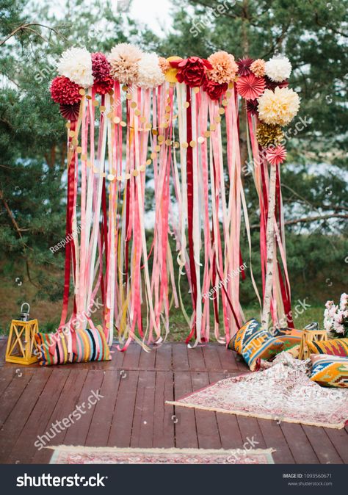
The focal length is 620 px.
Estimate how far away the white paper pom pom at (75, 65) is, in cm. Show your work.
Edge pixels: (83, 47), (83, 88)
True span ≈ 25.2 cm
Apparent span = 88 - 47 = 41 px
Distance from the camera = focal length × true span / apparent span = 620 × 25.2 / 41 = 381.1 cm
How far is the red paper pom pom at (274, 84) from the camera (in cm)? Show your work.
Edge pixels: (265, 80), (288, 84)
True span ≈ 15.9 cm
Apparent span = √((288 - 265)² + (84 - 80)²) = 23 px
Distance from the camera = focal length × true span / apparent span = 620 × 15.9 / 23 = 428.6 cm
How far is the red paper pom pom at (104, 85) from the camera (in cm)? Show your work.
Edge pixels: (93, 86), (113, 86)
True span ≈ 13.1 cm
Apparent span = 113 - 93 = 20 px
Distance from the camera = focal length × true span / apparent span = 620 × 13.1 / 20 = 406.1 cm
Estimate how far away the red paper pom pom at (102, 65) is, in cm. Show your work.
Edge pixels: (99, 52), (101, 81)
True span ≈ 18.7 cm
Apparent span = √((101 - 99)² + (81 - 52)²) = 29 px
Distance from the camera = focal length × true span / apparent span = 620 × 18.7 / 29 = 399.8 cm
